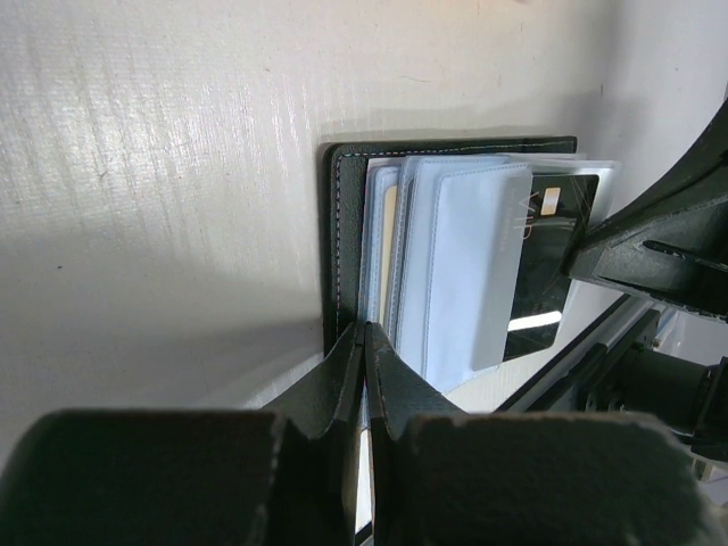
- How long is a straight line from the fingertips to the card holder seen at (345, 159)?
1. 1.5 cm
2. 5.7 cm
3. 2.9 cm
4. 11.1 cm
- 2
